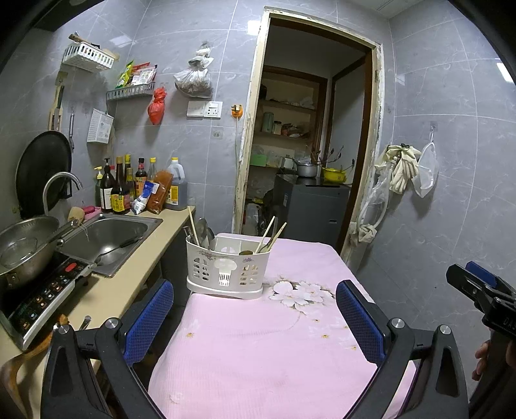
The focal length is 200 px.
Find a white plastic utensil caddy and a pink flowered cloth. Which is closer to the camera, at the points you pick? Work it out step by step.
White plastic utensil caddy: at (221, 271), depth ≈ 41.4 cm
Pink flowered cloth: at (282, 354), depth ≈ 30.5 cm
Depths: 30.5 < 41.4
Closer to the camera: pink flowered cloth
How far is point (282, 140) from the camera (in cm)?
215.1
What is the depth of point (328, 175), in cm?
151.2
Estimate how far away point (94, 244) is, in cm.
65.4
